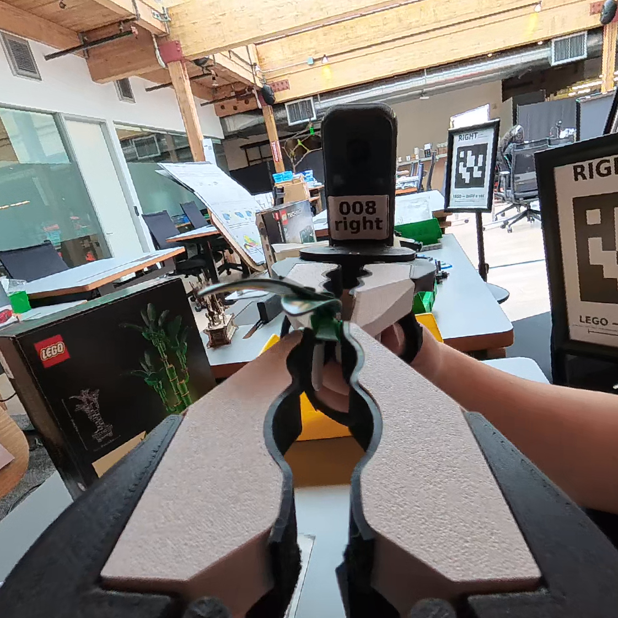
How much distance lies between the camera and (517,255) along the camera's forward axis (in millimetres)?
4416

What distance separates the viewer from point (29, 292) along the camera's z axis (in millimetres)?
2492

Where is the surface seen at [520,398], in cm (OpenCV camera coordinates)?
(16.9, 7.3, 33.9)

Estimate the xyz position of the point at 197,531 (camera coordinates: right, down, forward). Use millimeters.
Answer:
(-18, 36, 68)

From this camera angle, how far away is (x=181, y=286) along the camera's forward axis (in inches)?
21.51

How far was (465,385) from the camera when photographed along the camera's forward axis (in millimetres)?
331

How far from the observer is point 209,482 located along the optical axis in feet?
0.25

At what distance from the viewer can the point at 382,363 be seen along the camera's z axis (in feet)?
0.36

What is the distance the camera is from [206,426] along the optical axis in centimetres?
9.1

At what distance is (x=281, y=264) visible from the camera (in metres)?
0.26

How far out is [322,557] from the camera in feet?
1.34

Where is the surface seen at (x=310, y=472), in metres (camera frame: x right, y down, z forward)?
(0.003, 0.214, 0.549)
